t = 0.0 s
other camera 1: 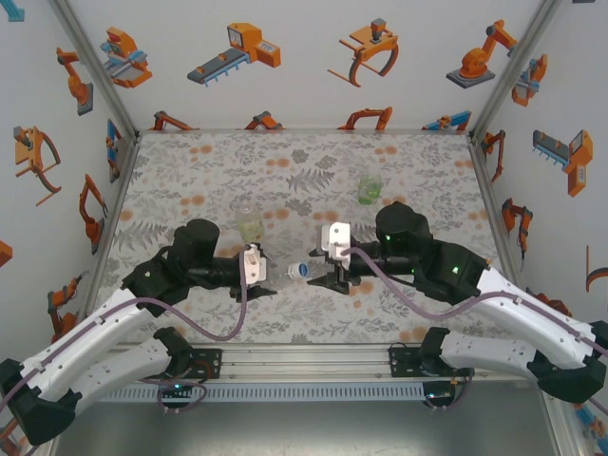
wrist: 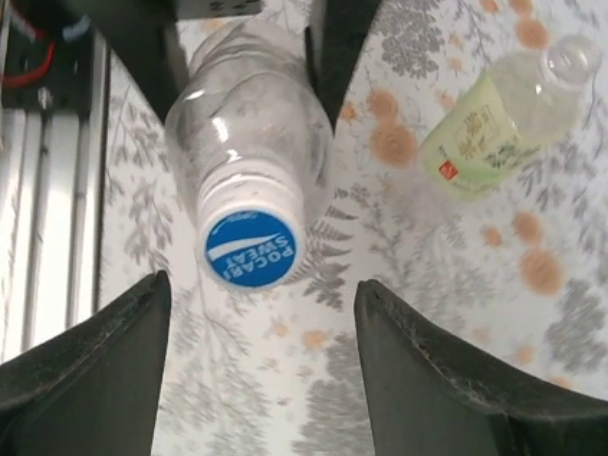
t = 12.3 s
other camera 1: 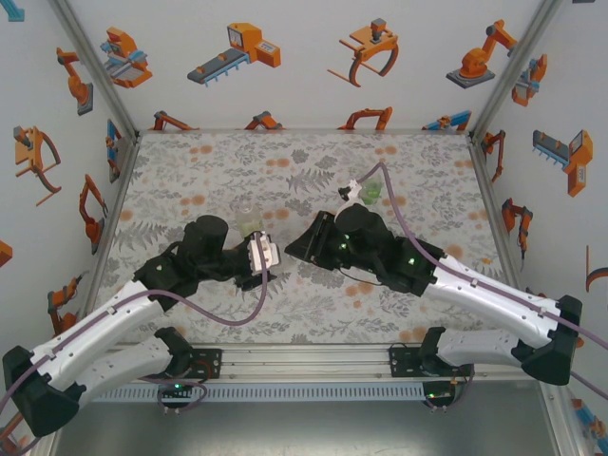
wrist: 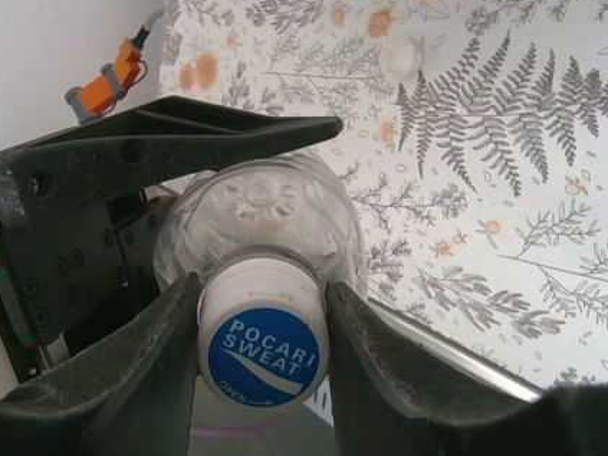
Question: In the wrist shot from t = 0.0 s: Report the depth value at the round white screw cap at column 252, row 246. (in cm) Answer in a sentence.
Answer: The round white screw cap at column 252, row 246 sits about 14.9 cm away.

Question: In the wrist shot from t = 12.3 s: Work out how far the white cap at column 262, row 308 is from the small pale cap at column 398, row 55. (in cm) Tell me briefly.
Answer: 33.5 cm

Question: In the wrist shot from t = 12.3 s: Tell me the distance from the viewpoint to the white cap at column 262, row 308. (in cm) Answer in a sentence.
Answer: That's 12.4 cm.

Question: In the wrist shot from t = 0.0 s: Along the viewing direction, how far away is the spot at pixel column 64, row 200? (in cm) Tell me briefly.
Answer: Around 43.7 cm.

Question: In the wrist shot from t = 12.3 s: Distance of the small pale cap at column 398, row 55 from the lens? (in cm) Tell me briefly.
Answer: Depth: 41.6 cm.

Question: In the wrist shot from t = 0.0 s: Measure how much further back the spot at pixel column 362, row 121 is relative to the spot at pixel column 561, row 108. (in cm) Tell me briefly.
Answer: By about 18.6 cm.

